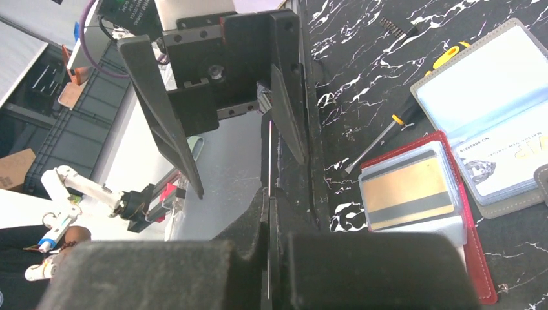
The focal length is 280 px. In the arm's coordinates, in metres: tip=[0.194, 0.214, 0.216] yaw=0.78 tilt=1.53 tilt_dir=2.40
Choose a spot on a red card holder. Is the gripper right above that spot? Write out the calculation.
Red card holder: at (476, 264)
Where the gripper would land: (429, 262)
Gap right in the image ~ 0.092 m
Gap up in the image ~ -0.066 m
Image right, in the arm's axes = (cos(yaw), sin(yaw)) = (cos(0.78), sin(0.78)) = (0.711, 0.703)
Image up, in the arm's axes = (-sin(yaw), cos(yaw)) = (-0.703, 0.711)
Move = gap right * image right + gap up * image up = 0.092 * (0.711, 0.703) + (-0.066) * (-0.703, 0.711) = (0.112, 0.018) m
New position = tip + move = (0.194, 0.214) + (0.112, 0.018) = (0.306, 0.232) m
Distance to move = sqrt(0.112**2 + 0.018**2) = 0.113 m
Lined up (within 0.02 m)? 0.113 >= 0.02, so no
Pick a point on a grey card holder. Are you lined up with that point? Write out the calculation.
Grey card holder: at (463, 123)
Where the gripper would land: (429, 262)
Gap right in the image ~ 0.079 m
Gap up in the image ~ 0.109 m
Image right, in the arm's axes = (cos(yaw), sin(yaw)) = (cos(0.78), sin(0.78)) = (0.711, 0.703)
Image up, in the arm's axes = (-sin(yaw), cos(yaw)) = (-0.703, 0.711)
Move = gap right * image right + gap up * image up = 0.079 * (0.711, 0.703) + 0.109 * (-0.703, 0.711) = (-0.020, 0.133) m
New position = tip + move = (0.194, 0.214) + (-0.020, 0.133) = (0.174, 0.347) m
Distance to move = sqrt((-0.020)**2 + 0.133**2) = 0.134 m
Lined up (within 0.02 m)? 0.134 >= 0.02, so no
